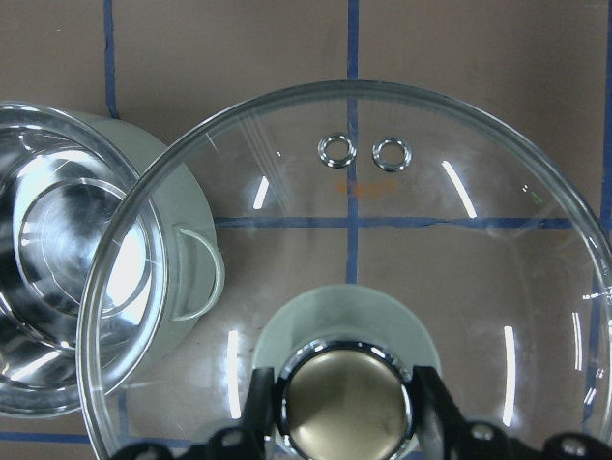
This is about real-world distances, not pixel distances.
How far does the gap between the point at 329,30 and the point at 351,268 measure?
229mm

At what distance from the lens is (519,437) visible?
37.3cm

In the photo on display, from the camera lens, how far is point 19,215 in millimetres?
426

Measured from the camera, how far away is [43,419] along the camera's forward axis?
492 millimetres

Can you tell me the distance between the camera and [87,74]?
454 mm

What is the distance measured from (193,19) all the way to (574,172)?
391 millimetres

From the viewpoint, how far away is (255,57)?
1.431 ft

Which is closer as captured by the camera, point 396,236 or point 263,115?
point 263,115

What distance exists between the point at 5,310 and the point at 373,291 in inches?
15.80

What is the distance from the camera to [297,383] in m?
0.144

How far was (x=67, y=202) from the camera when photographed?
0.420 metres

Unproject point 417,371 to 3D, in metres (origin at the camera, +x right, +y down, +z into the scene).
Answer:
(0.036, 0.046, 0.147)

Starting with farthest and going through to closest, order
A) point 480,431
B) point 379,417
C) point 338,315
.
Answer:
point 338,315 → point 379,417 → point 480,431

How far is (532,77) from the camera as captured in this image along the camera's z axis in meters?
0.413

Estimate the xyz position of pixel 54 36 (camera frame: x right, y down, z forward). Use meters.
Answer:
(-0.254, -0.195, 0.454)

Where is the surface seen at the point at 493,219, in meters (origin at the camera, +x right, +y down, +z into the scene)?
(0.175, -0.010, 0.419)

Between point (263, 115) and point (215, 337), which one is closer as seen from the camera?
point (263, 115)

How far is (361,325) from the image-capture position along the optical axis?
0.539ft

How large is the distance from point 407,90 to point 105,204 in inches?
12.54

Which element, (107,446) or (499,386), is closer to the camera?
(107,446)

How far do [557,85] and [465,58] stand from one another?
8.7 centimetres

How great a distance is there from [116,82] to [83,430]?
370mm

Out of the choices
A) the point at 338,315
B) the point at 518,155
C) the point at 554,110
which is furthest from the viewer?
the point at 554,110
